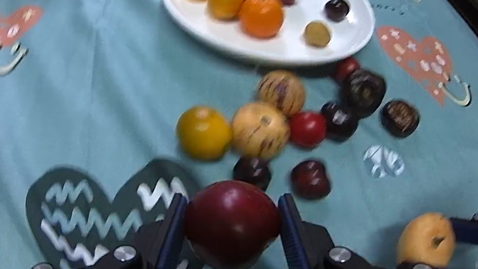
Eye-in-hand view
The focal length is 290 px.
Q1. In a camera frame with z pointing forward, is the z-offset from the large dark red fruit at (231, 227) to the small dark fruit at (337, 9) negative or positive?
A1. Positive.

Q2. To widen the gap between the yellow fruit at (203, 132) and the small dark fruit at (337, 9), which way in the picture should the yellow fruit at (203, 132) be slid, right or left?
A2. Left.

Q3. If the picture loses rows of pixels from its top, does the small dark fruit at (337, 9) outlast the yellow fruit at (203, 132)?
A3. No.

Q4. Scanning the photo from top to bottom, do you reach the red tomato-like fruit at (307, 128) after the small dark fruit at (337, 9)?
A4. Yes.

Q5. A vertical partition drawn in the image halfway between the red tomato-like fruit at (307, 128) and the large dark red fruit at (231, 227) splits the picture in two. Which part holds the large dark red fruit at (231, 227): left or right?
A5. Left.

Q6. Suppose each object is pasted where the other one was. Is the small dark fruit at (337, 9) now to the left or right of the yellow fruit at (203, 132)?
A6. Left.

